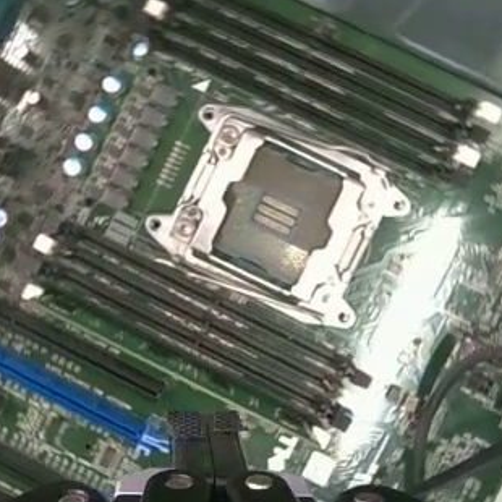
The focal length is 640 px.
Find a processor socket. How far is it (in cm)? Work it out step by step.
Position in the image: (274, 222)
Edge pixels: (195, 173), (363, 255)
Span in the image = √((363 - 195)² + (255 - 173)²) = 187 px
Real span ≈ 8.3 cm
Distance = focal length · real span / span in the image = 640 · 8.3 / 187 = 28.4 cm
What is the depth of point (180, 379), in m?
0.291
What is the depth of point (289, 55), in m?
0.285
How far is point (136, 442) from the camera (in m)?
0.285
